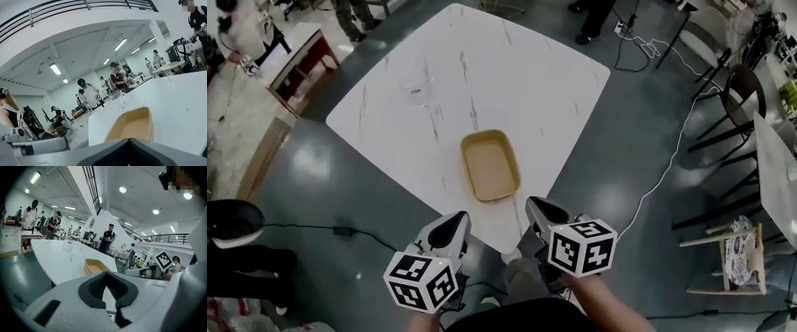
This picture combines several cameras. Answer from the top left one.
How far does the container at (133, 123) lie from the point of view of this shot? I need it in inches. 10.5 in
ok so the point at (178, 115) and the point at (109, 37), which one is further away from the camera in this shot the point at (109, 37)
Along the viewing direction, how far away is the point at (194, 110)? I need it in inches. 6.0 in
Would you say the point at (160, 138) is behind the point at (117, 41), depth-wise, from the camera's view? nope
